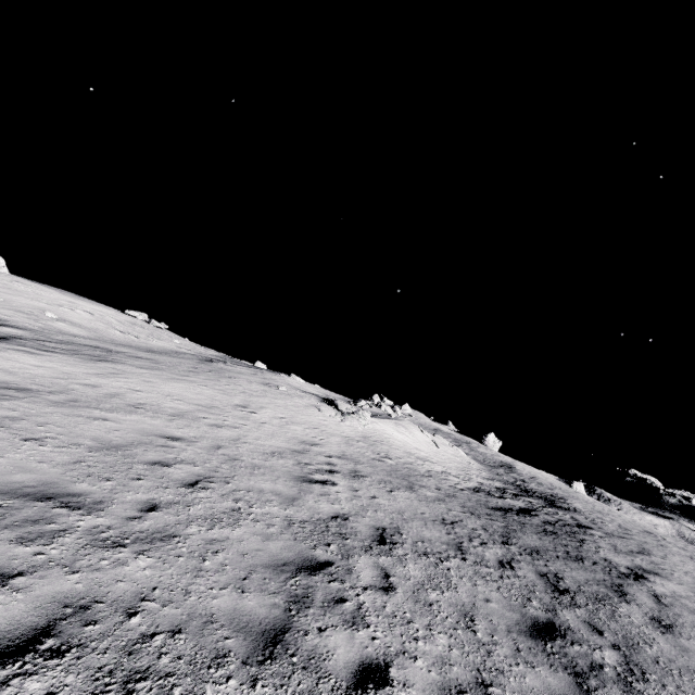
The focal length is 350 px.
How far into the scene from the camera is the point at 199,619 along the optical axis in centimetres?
381

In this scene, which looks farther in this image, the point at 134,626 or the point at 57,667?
the point at 134,626

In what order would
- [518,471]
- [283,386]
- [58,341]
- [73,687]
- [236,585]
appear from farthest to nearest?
[518,471]
[283,386]
[58,341]
[236,585]
[73,687]

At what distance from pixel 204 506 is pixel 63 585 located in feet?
8.98

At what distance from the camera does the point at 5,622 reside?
3092 millimetres

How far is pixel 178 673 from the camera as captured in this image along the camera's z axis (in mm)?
3119

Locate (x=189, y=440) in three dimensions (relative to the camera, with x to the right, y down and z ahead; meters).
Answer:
(-4.39, 2.58, 9.65)

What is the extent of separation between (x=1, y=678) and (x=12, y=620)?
616 millimetres

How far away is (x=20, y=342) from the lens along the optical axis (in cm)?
1359

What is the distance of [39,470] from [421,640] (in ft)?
21.3

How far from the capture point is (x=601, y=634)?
6262 mm

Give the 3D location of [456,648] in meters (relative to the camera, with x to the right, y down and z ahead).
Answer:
(1.47, 4.06, 4.68)

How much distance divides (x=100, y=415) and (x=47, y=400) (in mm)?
1336

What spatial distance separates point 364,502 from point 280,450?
360 cm

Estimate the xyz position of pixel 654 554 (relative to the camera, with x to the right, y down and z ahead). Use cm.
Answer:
(1188, 801, 1346)

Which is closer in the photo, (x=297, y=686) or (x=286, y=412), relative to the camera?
(x=297, y=686)

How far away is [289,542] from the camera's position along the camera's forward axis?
6.09 m

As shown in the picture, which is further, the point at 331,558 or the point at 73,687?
the point at 331,558

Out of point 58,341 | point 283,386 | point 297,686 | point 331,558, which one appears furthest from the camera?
point 283,386

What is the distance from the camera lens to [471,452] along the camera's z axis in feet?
119

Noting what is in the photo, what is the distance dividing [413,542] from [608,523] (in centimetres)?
1649

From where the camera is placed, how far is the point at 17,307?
18.5 metres

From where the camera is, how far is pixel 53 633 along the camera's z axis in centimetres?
313
